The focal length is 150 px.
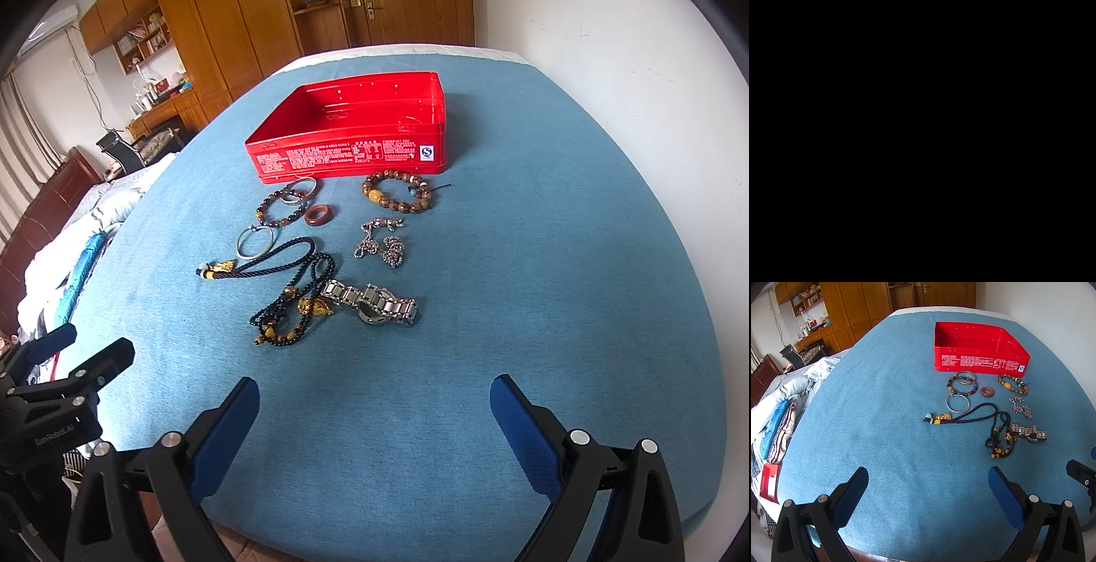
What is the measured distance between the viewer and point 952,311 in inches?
31.87

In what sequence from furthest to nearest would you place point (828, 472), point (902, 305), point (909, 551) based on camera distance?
point (902, 305) → point (828, 472) → point (909, 551)

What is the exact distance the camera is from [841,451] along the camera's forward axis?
9.21 inches

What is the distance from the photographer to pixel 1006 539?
0.413 feet

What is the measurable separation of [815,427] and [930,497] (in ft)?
0.993

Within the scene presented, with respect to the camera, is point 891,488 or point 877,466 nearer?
point 891,488

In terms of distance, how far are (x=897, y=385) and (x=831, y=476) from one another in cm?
23.7

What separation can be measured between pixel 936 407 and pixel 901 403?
7.1 centimetres

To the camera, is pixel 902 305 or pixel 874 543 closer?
pixel 874 543

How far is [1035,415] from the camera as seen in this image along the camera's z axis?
24.2 cm

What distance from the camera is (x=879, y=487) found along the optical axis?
0.194 metres

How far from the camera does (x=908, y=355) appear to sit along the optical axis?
408mm

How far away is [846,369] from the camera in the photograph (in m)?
0.411

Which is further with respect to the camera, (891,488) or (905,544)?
(891,488)

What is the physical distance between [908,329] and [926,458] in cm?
59.1

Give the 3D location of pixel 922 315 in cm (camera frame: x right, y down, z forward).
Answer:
(-1.3, -66.4, 72.8)

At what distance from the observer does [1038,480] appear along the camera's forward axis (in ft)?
0.548

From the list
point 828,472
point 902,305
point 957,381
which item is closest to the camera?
point 828,472

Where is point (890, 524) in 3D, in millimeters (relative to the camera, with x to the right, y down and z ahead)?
(-48, 141, 163)

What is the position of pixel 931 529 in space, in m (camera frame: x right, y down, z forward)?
(0.010, 0.143, 0.153)

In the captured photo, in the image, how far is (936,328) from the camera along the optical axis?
0.404m

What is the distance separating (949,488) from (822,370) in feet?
4.741

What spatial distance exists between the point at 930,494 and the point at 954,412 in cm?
14.9
